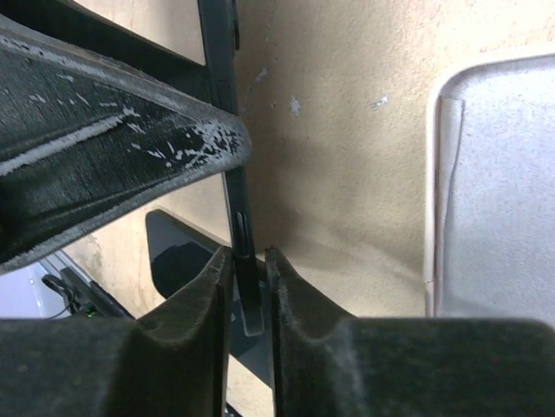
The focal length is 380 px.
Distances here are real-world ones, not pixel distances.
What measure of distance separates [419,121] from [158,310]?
99mm

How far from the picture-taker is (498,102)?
0.364ft

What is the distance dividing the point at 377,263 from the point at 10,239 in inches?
5.03

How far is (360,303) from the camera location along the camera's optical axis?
0.548ft

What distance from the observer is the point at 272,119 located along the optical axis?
6.55 inches

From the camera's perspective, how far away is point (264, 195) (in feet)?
0.607

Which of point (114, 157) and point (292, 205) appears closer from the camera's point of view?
point (114, 157)

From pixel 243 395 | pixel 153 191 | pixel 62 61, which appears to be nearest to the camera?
pixel 62 61

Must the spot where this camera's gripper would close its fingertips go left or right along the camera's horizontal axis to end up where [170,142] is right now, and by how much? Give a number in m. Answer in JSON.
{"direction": "left", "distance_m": 0.018}

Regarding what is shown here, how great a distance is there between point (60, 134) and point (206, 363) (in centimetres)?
6.8

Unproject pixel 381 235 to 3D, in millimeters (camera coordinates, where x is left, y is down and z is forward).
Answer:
(-40, 11, 150)

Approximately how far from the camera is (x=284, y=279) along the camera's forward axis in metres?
0.106

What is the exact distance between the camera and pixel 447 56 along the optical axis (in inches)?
4.54

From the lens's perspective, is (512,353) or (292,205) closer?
(512,353)

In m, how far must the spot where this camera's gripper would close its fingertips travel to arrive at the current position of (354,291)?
0.052

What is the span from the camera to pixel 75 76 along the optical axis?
0.087 m

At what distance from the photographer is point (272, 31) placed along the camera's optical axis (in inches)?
5.98

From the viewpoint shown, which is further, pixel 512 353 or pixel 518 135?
pixel 518 135

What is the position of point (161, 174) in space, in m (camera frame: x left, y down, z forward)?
(0.033, -0.010, 0.104)

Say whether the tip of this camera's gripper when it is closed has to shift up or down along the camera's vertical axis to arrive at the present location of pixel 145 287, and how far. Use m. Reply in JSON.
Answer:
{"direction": "down", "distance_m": 0.051}

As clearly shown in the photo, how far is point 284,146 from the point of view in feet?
0.548

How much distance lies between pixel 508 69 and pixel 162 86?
9.4 cm

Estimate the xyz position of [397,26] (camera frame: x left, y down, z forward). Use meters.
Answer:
(-0.038, -0.057, 0.122)

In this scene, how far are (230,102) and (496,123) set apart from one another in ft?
0.254

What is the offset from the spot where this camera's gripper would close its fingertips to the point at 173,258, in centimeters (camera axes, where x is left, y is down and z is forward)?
(6.0, 1.6, 10.5)

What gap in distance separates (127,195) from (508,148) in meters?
0.110

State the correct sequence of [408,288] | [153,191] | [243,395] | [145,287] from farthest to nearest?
[145,287], [243,395], [408,288], [153,191]
